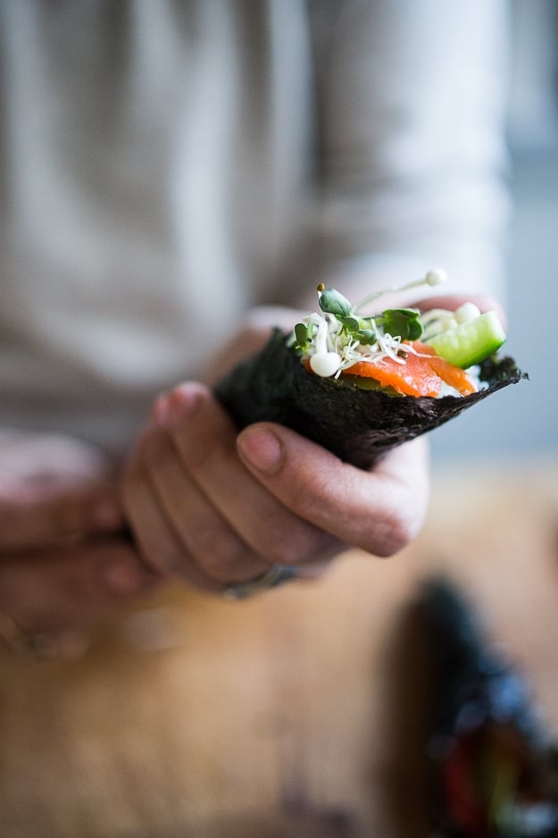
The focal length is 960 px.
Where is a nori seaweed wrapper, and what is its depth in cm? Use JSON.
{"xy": [341, 402], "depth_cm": 27.6}
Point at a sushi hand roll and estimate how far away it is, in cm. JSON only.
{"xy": [371, 373], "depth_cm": 26.2}
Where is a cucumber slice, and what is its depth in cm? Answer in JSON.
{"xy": [470, 340], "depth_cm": 26.7}
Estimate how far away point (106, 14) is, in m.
0.393
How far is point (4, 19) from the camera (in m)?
0.383
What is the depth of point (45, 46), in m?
0.393
